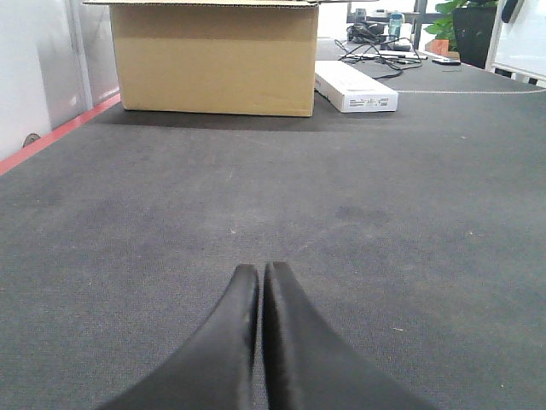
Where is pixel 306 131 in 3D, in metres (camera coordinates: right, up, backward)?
(0.092, 0.115, -0.894)

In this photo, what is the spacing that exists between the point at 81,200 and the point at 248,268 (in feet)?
1.70

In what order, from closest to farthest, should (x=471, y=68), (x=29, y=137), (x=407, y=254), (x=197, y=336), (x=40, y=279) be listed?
(x=197, y=336) < (x=40, y=279) < (x=407, y=254) < (x=29, y=137) < (x=471, y=68)

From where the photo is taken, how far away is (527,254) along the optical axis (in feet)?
1.51

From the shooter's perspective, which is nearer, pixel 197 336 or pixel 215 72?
pixel 197 336

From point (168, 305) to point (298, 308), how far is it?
0.31 m

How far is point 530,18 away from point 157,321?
1679 mm

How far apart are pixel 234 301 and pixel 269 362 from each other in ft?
0.08

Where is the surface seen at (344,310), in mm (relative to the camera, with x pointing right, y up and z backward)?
(71, -110, -375)

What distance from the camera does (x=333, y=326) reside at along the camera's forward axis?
356mm

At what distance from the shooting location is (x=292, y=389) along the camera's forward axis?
0.06 meters

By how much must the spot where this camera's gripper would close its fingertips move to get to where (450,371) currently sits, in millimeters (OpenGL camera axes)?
(139, -107, -195)

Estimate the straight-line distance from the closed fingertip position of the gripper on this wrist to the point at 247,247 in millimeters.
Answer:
349

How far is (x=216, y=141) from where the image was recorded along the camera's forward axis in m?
0.82

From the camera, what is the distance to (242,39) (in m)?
0.94

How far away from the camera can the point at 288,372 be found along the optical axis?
70 mm

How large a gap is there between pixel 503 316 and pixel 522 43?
4.956 feet

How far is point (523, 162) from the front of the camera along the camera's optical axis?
732 mm

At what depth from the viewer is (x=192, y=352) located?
0.244 feet

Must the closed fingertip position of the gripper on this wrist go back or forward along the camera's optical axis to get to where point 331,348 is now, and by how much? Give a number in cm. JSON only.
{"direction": "back", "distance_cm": 4.4}

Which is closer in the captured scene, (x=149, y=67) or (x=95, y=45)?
(x=149, y=67)

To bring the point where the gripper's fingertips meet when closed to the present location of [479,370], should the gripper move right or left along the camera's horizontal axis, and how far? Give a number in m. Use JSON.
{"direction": "right", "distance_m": 0.160}

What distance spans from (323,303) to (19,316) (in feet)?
0.87

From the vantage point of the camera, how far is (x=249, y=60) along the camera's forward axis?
0.95 metres

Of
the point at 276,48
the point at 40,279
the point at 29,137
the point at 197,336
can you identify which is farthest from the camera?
the point at 276,48

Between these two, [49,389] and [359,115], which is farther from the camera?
[359,115]

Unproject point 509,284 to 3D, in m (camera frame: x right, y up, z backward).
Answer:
(0.239, -0.095, -0.413)
